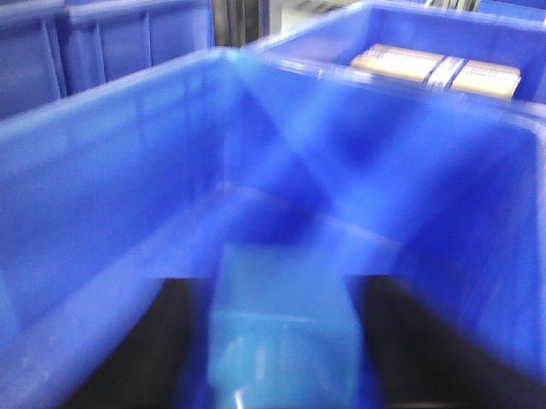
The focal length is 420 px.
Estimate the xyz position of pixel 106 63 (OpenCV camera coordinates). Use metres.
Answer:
(-0.228, -0.176, 0.576)

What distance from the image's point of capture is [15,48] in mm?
473

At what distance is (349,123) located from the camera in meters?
0.407

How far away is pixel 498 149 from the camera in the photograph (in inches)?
13.98

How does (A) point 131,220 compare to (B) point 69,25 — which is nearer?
(A) point 131,220

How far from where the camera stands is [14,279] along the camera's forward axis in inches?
11.57

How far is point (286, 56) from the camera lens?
530 millimetres

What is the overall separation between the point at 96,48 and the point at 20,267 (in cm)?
35.3

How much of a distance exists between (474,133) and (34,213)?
0.345 metres

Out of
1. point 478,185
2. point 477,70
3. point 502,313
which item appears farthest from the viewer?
point 477,70

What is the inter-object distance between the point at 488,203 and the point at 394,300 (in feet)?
1.054

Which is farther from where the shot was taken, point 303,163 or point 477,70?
point 477,70

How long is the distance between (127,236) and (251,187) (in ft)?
0.530

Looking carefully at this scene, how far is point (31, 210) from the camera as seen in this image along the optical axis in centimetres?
28.7

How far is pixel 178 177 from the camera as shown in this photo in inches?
16.73

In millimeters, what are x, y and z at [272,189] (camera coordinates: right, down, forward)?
(-2, -4, 485)

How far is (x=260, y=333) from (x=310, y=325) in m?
0.012

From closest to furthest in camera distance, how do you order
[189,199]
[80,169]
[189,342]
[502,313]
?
[189,342] → [502,313] → [80,169] → [189,199]

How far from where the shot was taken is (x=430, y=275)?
1.329 ft

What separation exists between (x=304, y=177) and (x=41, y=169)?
0.258 m

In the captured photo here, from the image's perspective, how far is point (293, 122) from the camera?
1.422ft

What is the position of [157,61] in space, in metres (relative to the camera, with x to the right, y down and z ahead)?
(-0.179, -0.202, 0.652)

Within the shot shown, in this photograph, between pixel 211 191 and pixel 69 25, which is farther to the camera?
pixel 69 25
